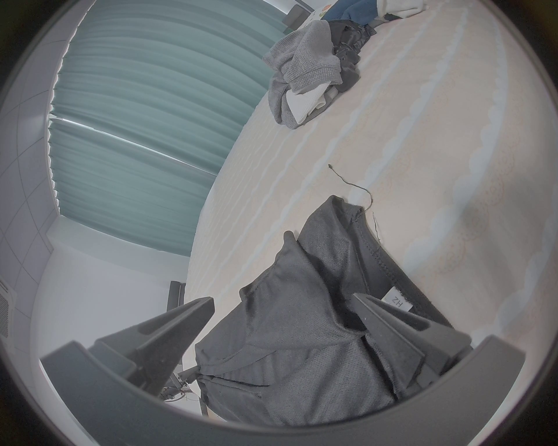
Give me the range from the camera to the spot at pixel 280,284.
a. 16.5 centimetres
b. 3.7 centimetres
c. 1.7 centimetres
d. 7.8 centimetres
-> a
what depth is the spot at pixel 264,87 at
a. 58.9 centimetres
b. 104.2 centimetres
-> b
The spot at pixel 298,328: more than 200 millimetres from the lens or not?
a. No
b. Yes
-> a
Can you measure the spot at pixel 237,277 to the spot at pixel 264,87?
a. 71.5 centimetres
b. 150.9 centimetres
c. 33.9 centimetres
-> b
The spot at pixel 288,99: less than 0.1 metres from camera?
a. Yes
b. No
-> b
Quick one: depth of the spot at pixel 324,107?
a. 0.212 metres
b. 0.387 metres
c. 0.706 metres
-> a
